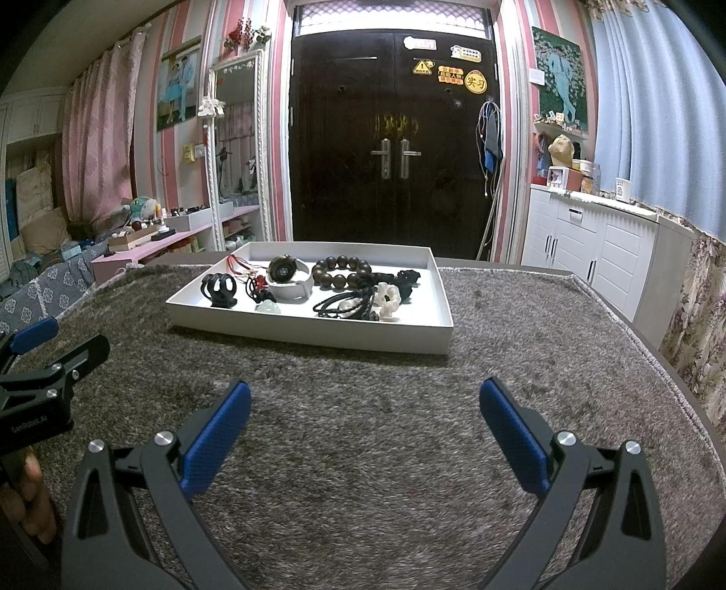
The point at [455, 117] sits 150.1 cm from the camera.
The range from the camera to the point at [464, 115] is 148.4 cm.
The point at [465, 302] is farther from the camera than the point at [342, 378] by 12.7 cm.
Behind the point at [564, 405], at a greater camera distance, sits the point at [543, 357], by 6.3 cm.
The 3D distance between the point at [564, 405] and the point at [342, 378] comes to 20.3 cm.
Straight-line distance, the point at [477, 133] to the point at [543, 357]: 182.4 cm.
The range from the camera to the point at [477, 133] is 152.7 cm.
